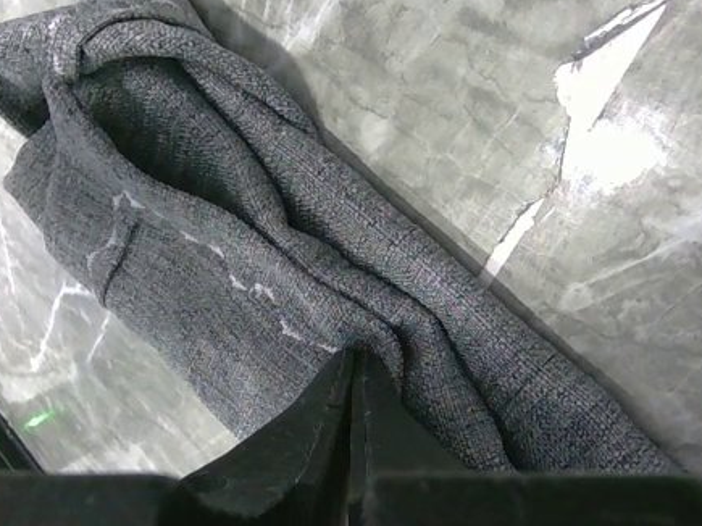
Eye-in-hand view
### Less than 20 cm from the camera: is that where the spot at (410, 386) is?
Yep

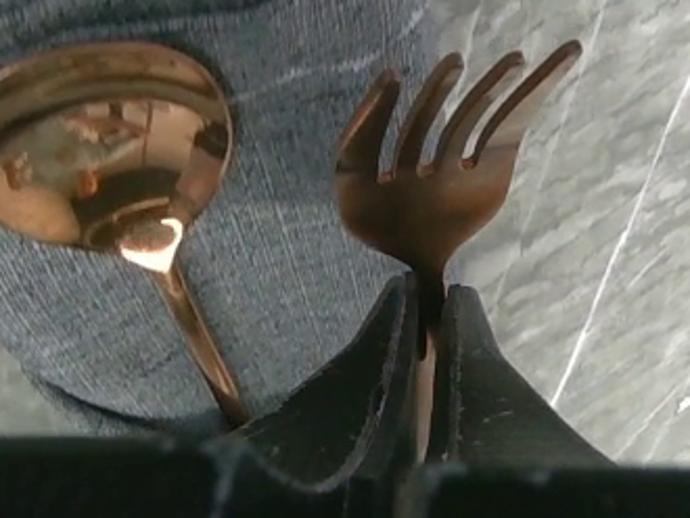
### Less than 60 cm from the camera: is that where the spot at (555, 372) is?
Yep

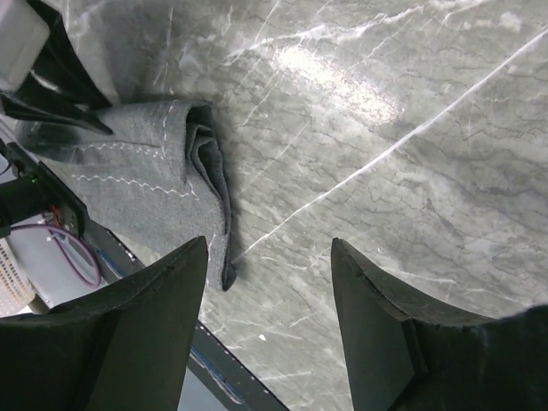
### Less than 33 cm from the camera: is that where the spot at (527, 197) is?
Yep

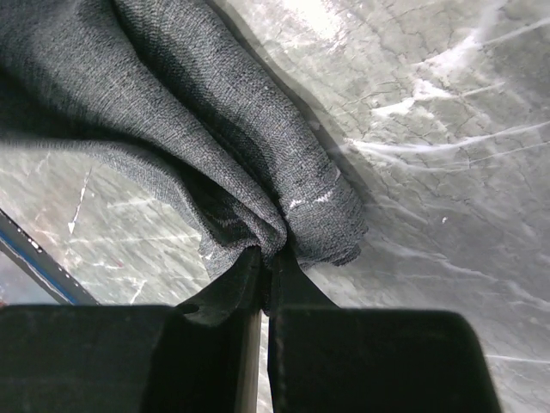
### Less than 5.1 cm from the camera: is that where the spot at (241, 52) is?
Nope

